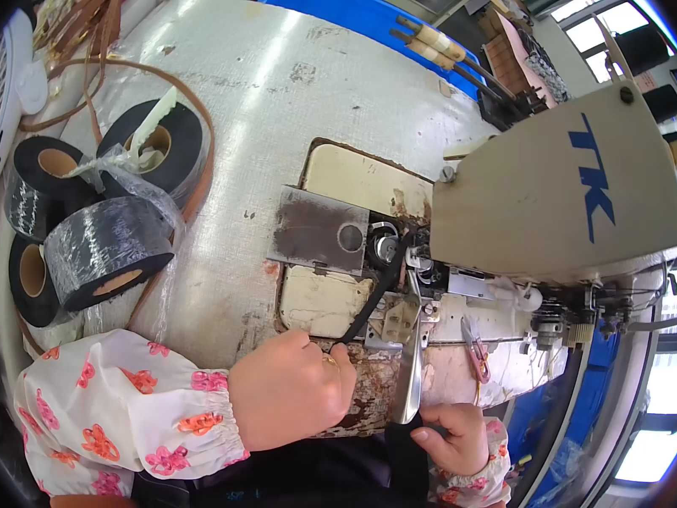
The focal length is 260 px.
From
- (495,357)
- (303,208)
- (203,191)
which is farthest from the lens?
(495,357)

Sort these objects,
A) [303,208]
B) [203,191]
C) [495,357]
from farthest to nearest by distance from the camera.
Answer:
[495,357], [303,208], [203,191]

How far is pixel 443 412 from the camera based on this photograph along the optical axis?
0.593 feet

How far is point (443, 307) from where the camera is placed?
10.42 inches

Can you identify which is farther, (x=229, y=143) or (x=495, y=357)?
(x=495, y=357)

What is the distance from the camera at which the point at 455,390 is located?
267mm

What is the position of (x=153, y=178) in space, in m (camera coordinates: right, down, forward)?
(-0.124, -0.050, 0.137)

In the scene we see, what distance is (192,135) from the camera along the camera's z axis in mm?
149

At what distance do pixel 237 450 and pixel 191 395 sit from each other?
0.042m

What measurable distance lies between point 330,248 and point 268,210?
6.1cm

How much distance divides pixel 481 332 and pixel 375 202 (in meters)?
0.219

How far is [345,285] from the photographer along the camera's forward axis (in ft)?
0.739

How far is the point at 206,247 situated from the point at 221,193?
0.045 metres

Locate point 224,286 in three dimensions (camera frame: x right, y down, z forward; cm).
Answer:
(-8.9, 2.6, 19.0)

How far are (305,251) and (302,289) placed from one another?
3.1 centimetres

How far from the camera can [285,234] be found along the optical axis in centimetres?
20.9

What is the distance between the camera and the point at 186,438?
3.85 inches

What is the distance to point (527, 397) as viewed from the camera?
120.7 cm

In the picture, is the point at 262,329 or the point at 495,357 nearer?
the point at 262,329

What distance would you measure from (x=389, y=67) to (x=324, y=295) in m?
0.303

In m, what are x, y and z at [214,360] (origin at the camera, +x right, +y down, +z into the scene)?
(-0.099, 0.086, 0.179)

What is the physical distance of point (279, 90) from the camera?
8.56 inches
